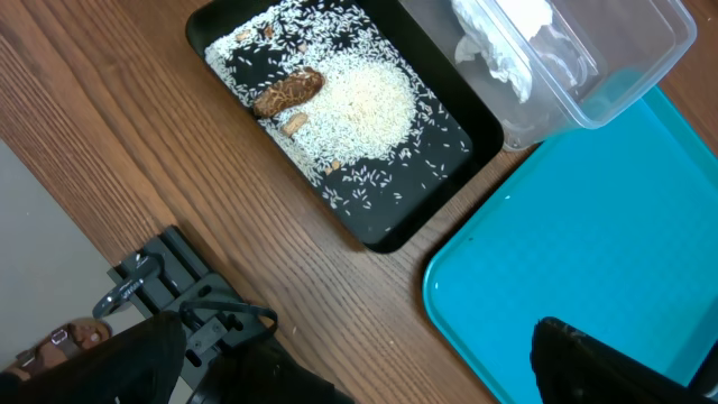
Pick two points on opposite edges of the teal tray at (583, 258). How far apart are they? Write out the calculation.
True size ≈ 30.5 cm
Opposite edges: (516, 170), (692, 377)
Size in pixels = sqrt((692 - 516)^2 + (377 - 170)^2) = 272 px
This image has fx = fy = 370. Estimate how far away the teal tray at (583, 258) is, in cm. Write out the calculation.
Distance from the camera = focal length * true size / size in pixels = 370 * 30.5 / 272 = 41.5 cm
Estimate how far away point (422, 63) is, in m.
0.38
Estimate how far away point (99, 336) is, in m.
0.28
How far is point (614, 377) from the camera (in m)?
0.07
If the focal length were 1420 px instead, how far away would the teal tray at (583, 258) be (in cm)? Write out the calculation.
Distance from the camera = focal length * true size / size in pixels = 1420 * 30.5 / 272 = 159.2 cm
